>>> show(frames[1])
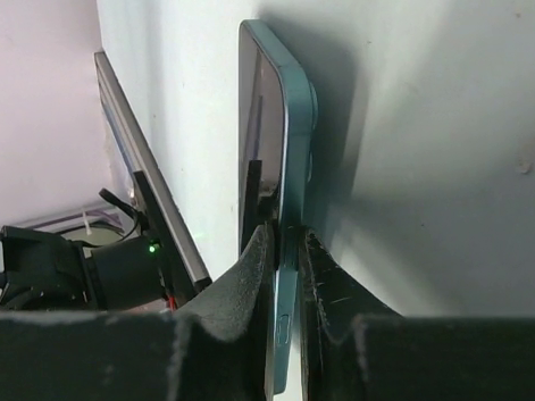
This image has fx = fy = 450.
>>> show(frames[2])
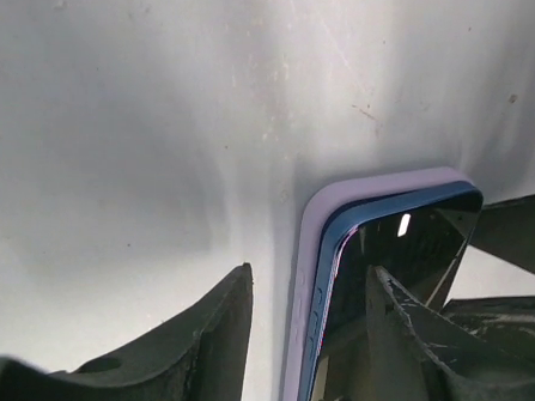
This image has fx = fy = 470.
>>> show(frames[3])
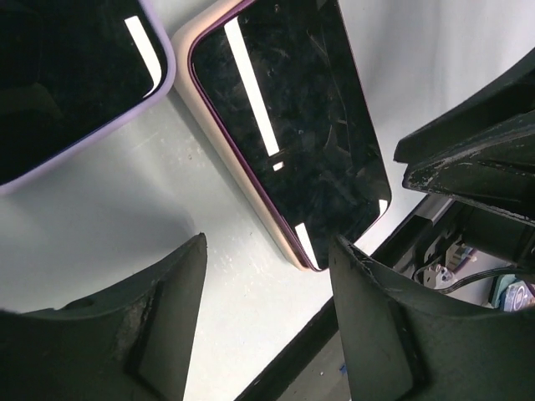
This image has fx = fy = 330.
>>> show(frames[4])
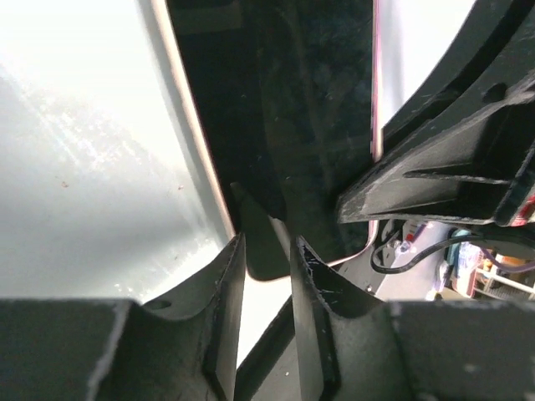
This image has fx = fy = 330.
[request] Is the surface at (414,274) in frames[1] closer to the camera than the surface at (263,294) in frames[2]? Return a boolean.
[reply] true
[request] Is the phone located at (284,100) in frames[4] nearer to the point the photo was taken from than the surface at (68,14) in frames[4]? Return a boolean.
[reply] false
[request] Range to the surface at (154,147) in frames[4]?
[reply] 119 mm
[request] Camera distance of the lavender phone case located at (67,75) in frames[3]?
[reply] 91 mm
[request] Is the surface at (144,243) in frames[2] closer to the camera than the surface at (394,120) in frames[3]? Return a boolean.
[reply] true
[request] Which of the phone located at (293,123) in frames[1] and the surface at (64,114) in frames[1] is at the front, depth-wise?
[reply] the phone located at (293,123) in frames[1]
